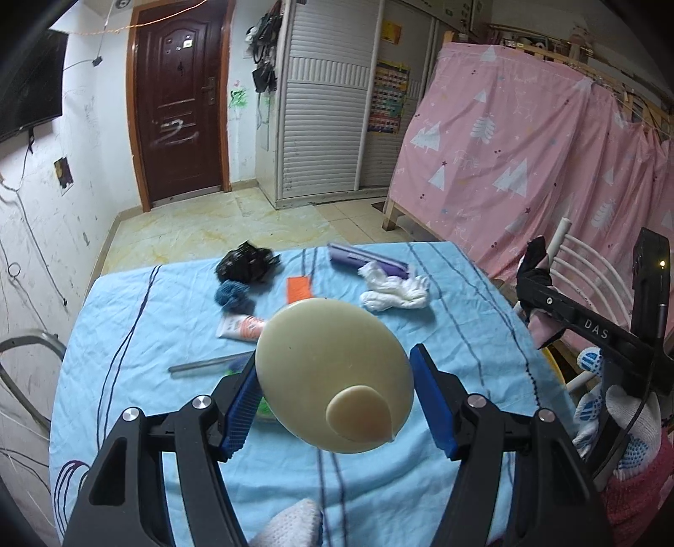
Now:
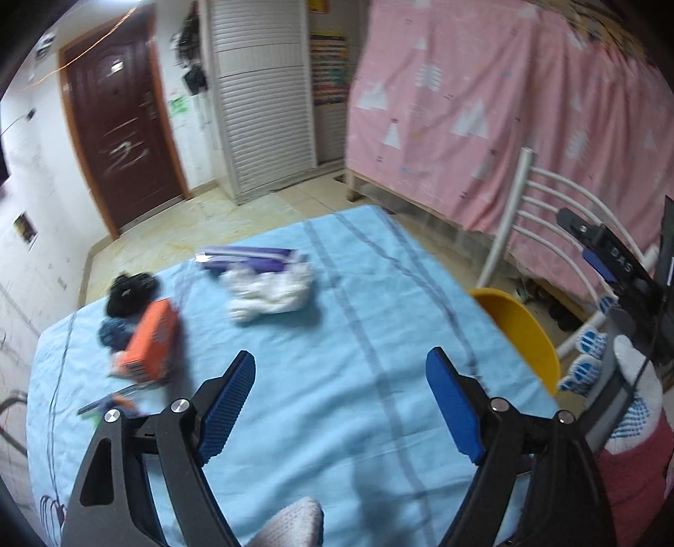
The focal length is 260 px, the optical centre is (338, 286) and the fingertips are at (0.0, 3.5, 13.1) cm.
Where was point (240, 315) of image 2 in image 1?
[375, 305]
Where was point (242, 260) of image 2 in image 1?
[373, 261]
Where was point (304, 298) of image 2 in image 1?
[426, 301]
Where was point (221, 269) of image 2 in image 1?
[351, 264]
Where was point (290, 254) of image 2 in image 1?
[407, 266]
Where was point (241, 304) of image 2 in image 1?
[378, 296]
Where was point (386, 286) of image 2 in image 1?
[472, 304]
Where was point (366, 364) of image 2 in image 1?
[469, 353]
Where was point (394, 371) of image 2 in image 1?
[485, 361]
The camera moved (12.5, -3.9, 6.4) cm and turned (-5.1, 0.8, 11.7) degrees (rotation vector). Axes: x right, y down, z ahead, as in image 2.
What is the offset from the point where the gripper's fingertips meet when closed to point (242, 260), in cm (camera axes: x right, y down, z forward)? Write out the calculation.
Same point in image 1: (373, 261)
Lens distortion: small
Corrected for the turn = (373, 261) rotated by (5.1, -0.8, -11.7) degrees = (362, 231)
Parallax in x = 362 - 242 = 120 px
Pixels from centre = 362 - 338 = 24 px
Depth = (focal length · move right - pixels from centre · move ahead) / parallax = (260 · 12.5 - 24 · 6.4) / 120 = (3250 - 153.6) / 120 = 3096.4 / 120 = 25.8 cm
Right of the camera ≈ -10.1 cm
Down from the camera ≈ -2.8 cm
Offset = (right, down, depth) - fingertips = (-10.1, -2.8, 25.8) - (0.0, 3.5, 13.1) = (-10.1, -6.3, 12.7) cm
Between the fingers? no
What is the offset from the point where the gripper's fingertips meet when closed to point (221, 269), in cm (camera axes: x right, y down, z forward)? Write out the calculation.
Same point in image 1: (351, 264)
Lens distortion: too large to triangulate
Depth by eye ≈ 25.1 cm
Right of the camera ≈ -12.2 cm
Down from the camera ≈ -1.8 cm
Offset = (right, down, depth) - fingertips = (-12.2, -1.8, 25.1) - (0.0, 3.5, 13.1) = (-12.2, -5.3, 12.0) cm
Between the fingers? no
